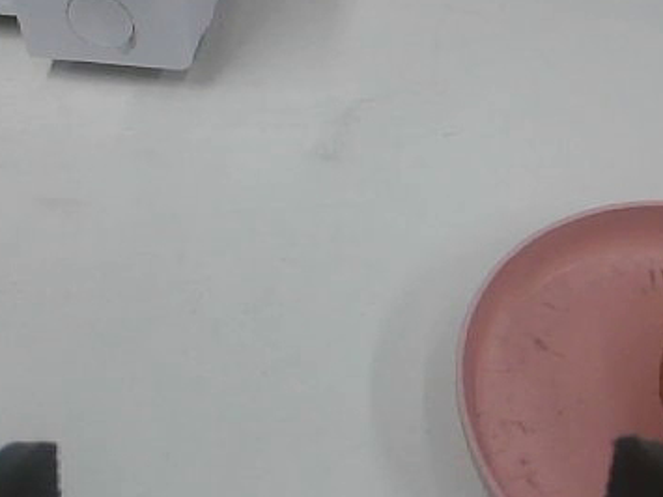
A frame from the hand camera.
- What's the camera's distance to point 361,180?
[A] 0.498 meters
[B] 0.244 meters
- A
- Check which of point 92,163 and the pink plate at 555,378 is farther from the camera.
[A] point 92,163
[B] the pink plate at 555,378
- A
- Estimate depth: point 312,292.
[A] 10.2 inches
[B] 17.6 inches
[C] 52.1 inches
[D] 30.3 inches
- B
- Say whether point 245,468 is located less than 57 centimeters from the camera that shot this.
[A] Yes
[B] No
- A
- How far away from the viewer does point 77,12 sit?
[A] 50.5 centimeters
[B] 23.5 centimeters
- A
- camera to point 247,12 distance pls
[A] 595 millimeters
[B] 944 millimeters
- A
